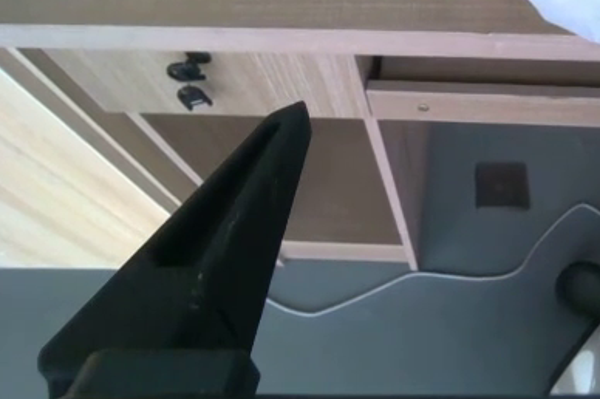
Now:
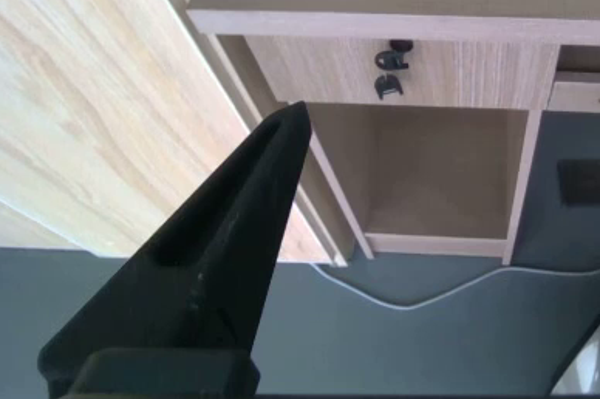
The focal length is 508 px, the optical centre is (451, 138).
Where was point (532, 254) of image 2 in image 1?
[440, 259]
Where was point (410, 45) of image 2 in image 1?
[208, 57]
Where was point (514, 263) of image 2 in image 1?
[422, 268]
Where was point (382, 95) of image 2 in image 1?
[191, 106]
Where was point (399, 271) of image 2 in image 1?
[305, 276]
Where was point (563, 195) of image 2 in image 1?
[477, 199]
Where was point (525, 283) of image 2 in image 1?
[430, 288]
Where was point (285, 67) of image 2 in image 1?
[96, 78]
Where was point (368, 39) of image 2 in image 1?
[163, 51]
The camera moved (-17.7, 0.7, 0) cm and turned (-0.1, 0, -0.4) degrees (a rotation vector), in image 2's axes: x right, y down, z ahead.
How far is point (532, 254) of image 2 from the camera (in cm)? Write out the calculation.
In image 1: (440, 259)
Lens distortion: small
Corrected for the turn = (440, 259) rotated by (0.1, 0, 0.4) degrees = (439, 258)
Shift in x = 439 − 532 = -93 px
Pixels from centre = 439 − 451 = -12 px
Depth = (focal length × move right − pixels from centre × move ahead) ÷ shift = (508 × (-17.7) − (-12) × 0) ÷ (-93) = (-8991.6 − 0) ÷ (-93) = -8991.6 ÷ (-93) = 96.7 cm
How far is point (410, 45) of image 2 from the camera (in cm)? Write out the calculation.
In image 1: (208, 57)
Lens distortion: small
Corrected for the turn = (208, 57) rotated by (0.1, 0, 0.4) degrees = (209, 54)
Shift in x = 209 − 410 = -201 px
Pixels from centre = 209 − 451 = -242 px
Depth = (focal length × move right − pixels from centre × move ahead) ÷ shift = (508 × (-17.7) − (-242) × 0) ÷ (-201) = (-8991.6 − 0) ÷ (-201) = -8991.6 ÷ (-201) = 44.7 cm
